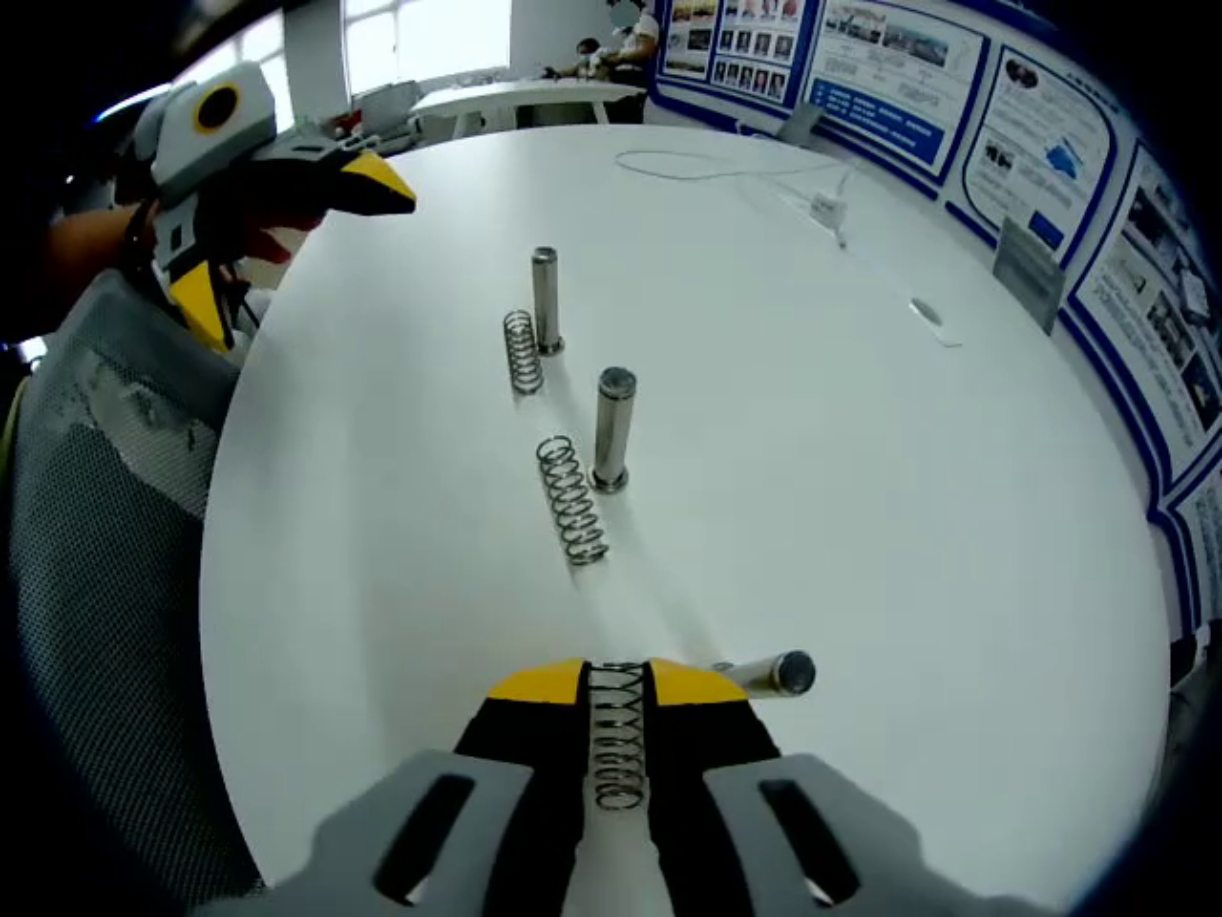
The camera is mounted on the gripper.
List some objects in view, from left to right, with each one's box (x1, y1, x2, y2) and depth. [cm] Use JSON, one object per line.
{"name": "white table", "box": [200, 126, 1167, 906], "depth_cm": 18.6}
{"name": "metal pin", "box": [531, 246, 563, 355], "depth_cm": 15.6}
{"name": "metal pin", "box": [590, 367, 636, 493], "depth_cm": 11.8}
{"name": "metal pin", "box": [712, 650, 815, 699], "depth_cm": 7.9}
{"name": "white power adapter", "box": [810, 164, 853, 248], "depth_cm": 33.8}

